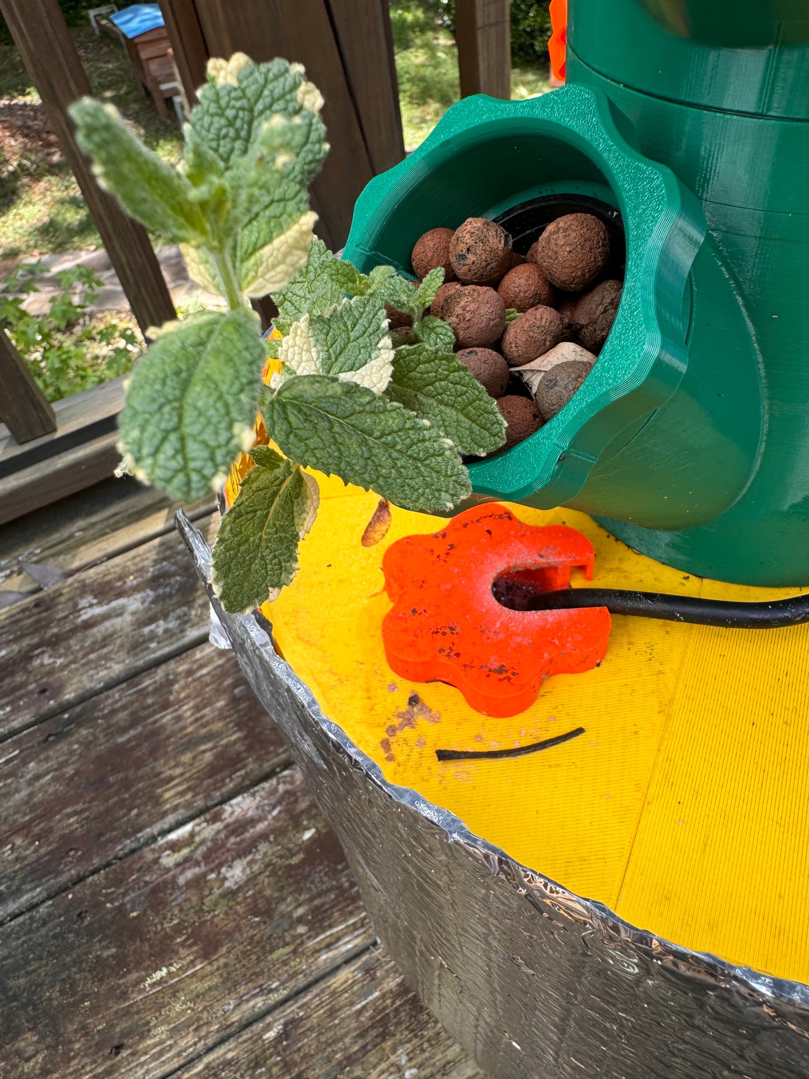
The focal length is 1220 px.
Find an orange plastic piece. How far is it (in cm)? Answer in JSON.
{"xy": [472, 615], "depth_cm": 29.6}
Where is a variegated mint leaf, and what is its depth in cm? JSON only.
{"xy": [366, 442], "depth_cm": 22.0}
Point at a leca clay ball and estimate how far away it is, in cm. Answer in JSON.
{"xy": [572, 251], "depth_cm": 26.0}
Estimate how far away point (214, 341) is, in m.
0.20
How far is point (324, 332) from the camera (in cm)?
23.3
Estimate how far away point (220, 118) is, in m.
0.20
